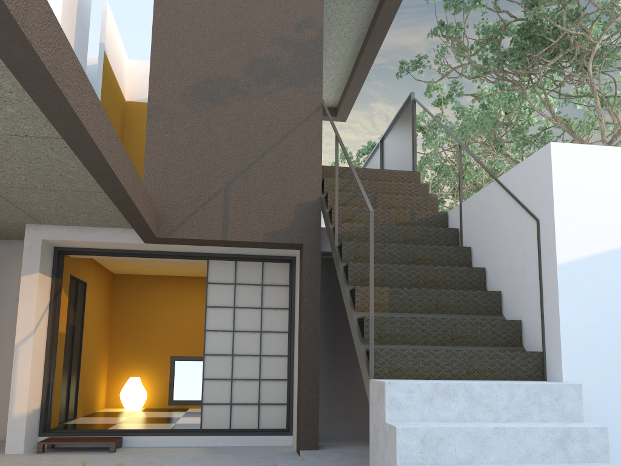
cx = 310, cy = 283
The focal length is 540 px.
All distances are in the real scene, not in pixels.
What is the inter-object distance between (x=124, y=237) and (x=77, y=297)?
5.26 ft

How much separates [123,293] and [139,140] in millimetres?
2530

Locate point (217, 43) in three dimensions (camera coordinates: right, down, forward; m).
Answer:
(-0.95, -2.45, 5.47)

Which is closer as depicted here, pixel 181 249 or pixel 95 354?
pixel 181 249

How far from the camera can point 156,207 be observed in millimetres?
5154

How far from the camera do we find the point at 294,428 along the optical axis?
18.2 feet

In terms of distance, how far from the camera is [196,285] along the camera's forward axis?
8541mm

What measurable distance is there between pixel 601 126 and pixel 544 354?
3214 millimetres

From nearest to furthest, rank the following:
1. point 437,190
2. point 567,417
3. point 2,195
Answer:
point 567,417 < point 2,195 < point 437,190

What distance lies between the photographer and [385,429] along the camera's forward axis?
2.86m

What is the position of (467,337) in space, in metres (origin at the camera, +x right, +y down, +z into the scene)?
(1.06, 0.36, 3.61)

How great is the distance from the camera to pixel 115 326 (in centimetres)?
829

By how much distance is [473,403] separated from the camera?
2951mm

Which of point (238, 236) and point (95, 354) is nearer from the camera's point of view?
point (238, 236)

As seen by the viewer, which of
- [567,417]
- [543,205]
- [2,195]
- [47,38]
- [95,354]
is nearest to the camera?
[47,38]

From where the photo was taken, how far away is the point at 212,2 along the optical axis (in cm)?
552

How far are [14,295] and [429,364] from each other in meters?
4.81

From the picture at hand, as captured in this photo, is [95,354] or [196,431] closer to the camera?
[196,431]

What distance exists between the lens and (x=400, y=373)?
10.7ft

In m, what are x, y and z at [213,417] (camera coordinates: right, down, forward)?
(-1.04, 1.43, 5.71)

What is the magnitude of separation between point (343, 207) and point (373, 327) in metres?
1.91

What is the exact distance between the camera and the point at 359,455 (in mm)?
4809

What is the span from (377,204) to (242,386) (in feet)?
7.91
